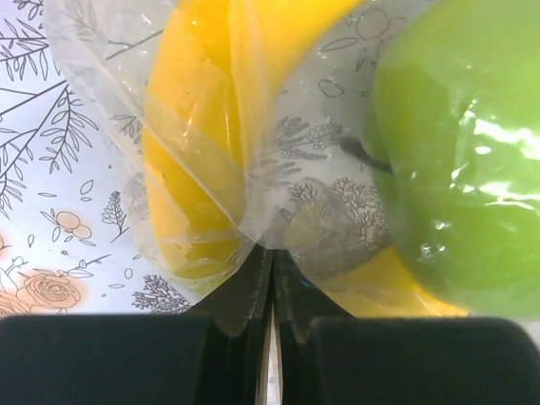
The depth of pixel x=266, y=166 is 5.7 inches.
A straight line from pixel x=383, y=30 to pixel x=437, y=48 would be 0.7 inches long.
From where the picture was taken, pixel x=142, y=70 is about 4.8 inches away.
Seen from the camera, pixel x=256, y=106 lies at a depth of 5.1 inches.
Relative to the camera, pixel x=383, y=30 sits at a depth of 4.5 inches.
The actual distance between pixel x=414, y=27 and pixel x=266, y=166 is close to 2.7 inches.
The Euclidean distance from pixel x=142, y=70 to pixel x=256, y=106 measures 1.5 inches.
